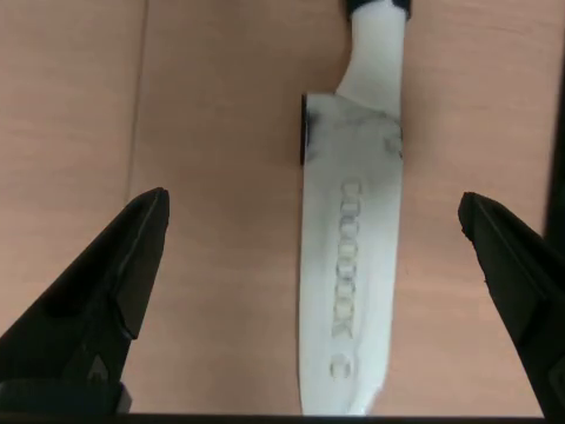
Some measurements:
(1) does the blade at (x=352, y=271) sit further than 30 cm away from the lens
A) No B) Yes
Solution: A
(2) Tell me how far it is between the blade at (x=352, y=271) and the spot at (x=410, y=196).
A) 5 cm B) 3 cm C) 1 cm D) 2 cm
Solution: A
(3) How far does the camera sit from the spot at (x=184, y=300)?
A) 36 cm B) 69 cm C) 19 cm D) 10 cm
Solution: C
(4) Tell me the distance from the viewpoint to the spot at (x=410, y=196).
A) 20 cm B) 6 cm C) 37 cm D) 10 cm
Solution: A
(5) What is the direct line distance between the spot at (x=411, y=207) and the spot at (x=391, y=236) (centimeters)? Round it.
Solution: 2 cm
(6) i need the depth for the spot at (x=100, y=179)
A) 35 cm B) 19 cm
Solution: B
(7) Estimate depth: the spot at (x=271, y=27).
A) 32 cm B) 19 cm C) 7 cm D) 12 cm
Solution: B
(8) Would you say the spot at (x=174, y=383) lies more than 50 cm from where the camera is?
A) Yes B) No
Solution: B
